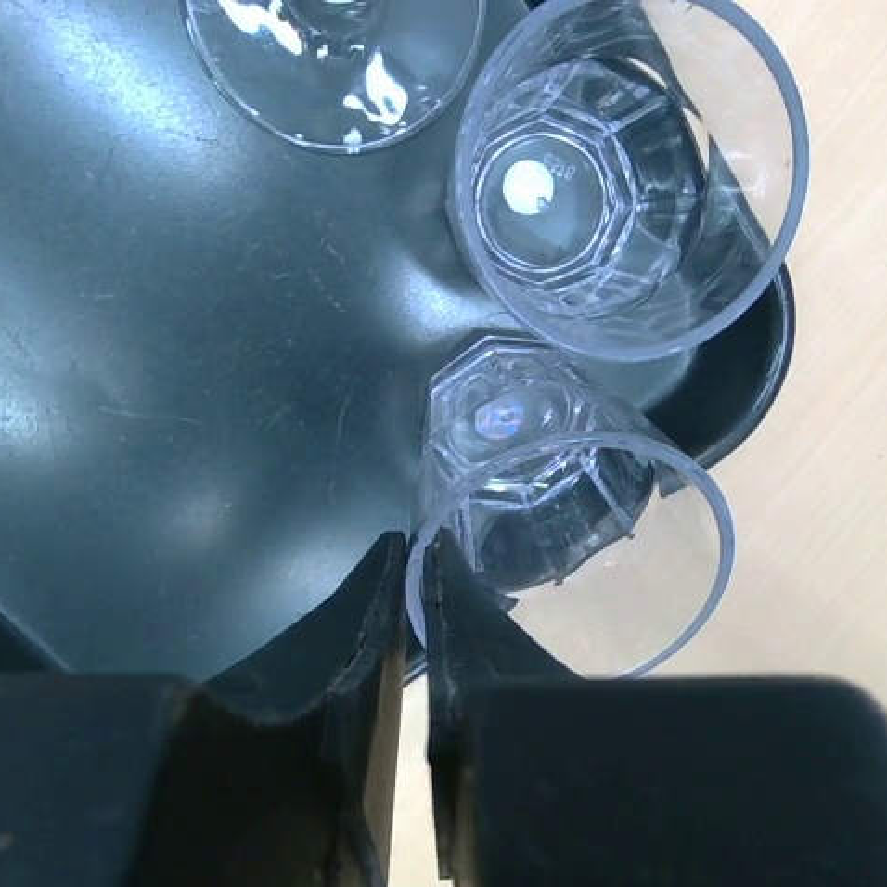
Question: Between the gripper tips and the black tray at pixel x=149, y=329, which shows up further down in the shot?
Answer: the gripper tips

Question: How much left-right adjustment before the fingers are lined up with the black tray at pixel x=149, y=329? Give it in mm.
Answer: left by 71 mm

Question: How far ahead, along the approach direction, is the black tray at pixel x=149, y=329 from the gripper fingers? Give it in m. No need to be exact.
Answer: approximately 0.06 m

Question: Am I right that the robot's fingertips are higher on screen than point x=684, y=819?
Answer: yes

